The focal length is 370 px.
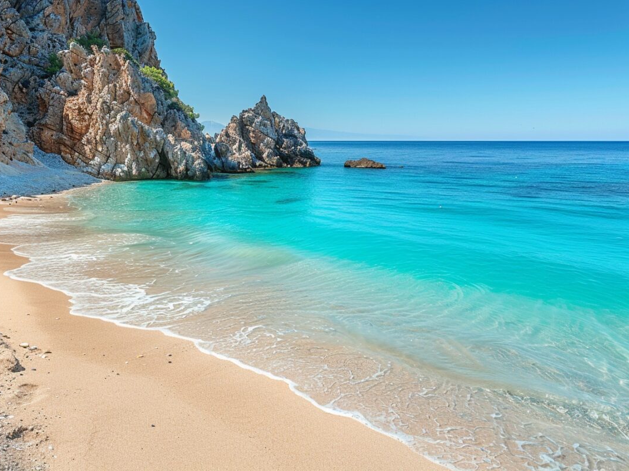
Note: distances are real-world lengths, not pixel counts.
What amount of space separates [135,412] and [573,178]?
47048 millimetres

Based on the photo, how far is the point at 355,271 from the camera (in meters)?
11.3

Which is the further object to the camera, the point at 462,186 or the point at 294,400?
the point at 462,186

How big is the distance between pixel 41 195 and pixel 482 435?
88.5 ft

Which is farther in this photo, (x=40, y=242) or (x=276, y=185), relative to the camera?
(x=276, y=185)

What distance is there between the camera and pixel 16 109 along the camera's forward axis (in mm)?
33180

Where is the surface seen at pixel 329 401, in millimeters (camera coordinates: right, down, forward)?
(192, 2246, 4981)

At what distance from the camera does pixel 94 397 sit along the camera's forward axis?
444cm

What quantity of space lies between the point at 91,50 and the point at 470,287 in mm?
49608

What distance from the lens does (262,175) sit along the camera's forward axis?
148 feet

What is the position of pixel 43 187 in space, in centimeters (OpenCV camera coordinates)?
(-1874, -332, 2468)

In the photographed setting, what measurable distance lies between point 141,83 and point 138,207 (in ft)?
65.4

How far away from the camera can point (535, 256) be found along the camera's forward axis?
1313 centimetres

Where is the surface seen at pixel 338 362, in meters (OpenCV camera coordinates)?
(0.39, 2.09, 6.07)

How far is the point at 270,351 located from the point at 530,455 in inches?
150

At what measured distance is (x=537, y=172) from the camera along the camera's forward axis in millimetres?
47455

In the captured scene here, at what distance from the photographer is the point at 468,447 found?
433 centimetres

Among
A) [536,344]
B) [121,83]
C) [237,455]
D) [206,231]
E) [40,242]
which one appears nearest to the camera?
[237,455]

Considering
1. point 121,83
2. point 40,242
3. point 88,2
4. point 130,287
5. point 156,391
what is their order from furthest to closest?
point 88,2
point 121,83
point 40,242
point 130,287
point 156,391

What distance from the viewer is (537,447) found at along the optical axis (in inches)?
175

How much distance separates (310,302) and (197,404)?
4248 mm

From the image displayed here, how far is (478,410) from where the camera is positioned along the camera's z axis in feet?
16.7
